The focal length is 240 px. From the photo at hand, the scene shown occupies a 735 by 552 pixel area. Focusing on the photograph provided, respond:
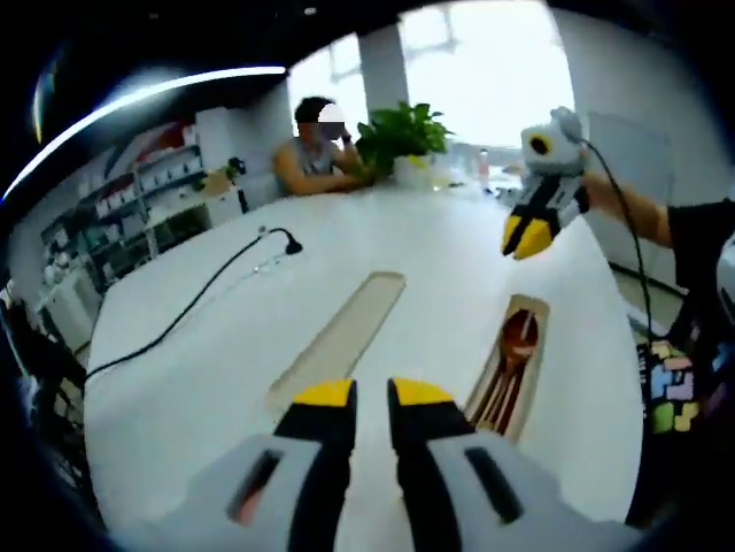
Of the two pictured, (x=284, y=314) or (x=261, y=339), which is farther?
(x=284, y=314)

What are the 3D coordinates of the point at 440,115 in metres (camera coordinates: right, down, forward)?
(0.260, -0.611, 0.770)

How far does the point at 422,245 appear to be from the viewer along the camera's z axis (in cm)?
43.6

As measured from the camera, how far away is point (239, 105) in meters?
3.52

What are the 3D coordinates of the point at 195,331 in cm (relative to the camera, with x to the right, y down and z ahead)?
(-25.5, 8.5, 26.7)

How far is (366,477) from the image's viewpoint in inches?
4.77

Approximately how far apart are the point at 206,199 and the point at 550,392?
289.9cm

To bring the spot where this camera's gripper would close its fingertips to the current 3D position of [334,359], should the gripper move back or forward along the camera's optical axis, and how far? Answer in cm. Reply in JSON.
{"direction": "forward", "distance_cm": 10.1}

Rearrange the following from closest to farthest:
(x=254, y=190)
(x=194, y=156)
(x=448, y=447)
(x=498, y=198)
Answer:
(x=448, y=447)
(x=498, y=198)
(x=254, y=190)
(x=194, y=156)

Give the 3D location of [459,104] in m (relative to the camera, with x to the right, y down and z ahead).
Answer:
(0.875, -1.709, 1.893)

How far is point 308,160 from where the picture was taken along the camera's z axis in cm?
113.2

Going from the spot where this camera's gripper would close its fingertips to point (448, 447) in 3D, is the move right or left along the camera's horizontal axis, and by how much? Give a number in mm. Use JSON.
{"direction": "right", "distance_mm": 26}

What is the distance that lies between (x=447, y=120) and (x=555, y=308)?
2.51 m

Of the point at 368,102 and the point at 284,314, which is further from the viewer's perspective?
the point at 368,102

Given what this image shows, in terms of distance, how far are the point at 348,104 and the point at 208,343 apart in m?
3.42

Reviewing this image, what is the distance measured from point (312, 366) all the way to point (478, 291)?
22.4 centimetres

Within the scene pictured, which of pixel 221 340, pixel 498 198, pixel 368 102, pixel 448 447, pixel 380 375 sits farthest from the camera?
pixel 368 102

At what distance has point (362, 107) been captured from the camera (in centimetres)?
261.2

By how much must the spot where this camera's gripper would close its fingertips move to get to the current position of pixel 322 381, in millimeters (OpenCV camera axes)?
(-45, 50, 78)

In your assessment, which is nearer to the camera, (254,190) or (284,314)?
(284,314)

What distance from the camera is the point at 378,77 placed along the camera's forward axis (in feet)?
7.15

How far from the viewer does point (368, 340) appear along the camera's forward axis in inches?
9.64

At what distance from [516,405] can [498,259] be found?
0.27m

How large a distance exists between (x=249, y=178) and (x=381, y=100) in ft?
6.18

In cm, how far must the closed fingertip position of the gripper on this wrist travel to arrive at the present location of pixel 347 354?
11.3

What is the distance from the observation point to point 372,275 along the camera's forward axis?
1.159 ft

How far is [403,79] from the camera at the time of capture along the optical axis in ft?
6.72
